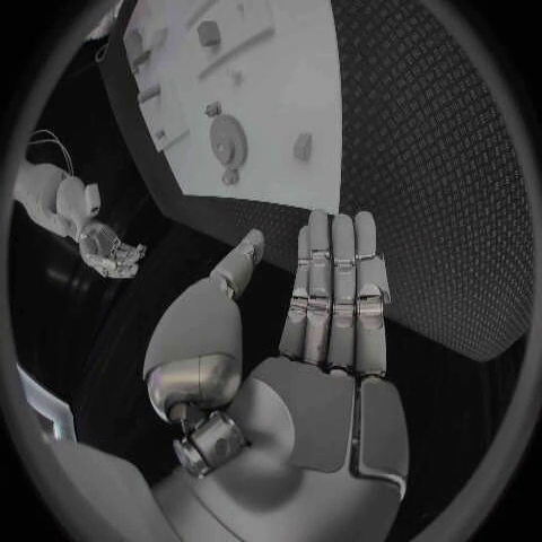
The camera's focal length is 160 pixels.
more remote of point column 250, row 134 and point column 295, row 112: point column 250, row 134
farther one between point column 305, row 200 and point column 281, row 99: point column 305, row 200
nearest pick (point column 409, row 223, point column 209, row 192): point column 409, row 223
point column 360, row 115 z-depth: 0.094 metres
